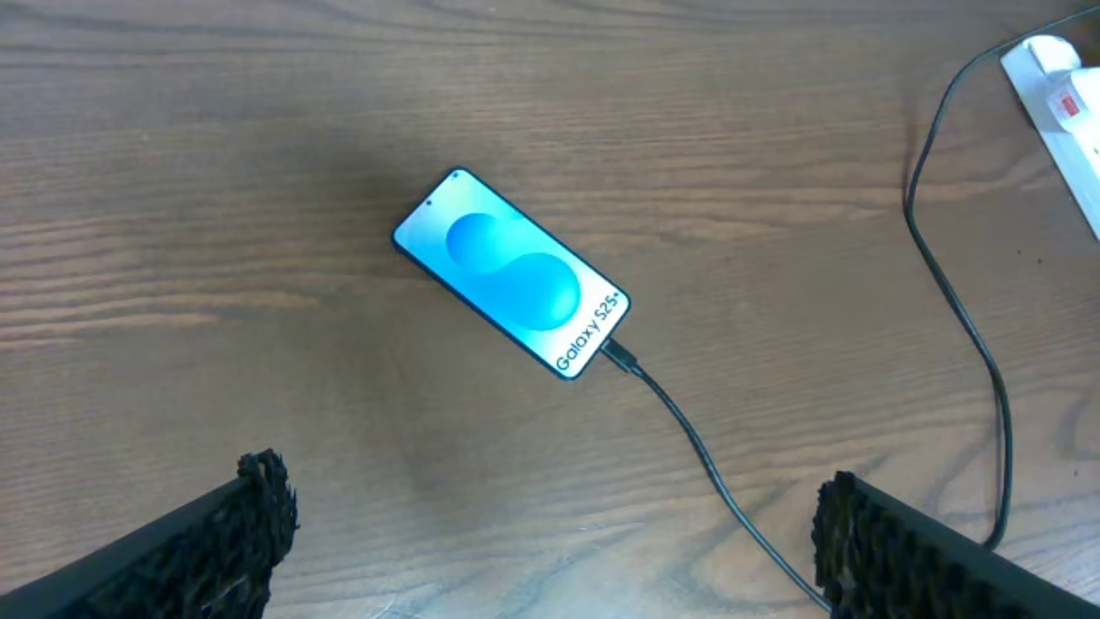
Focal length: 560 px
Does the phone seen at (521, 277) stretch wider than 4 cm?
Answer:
yep
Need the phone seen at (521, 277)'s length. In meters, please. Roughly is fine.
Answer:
0.15 m
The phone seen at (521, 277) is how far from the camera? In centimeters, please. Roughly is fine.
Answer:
38 cm
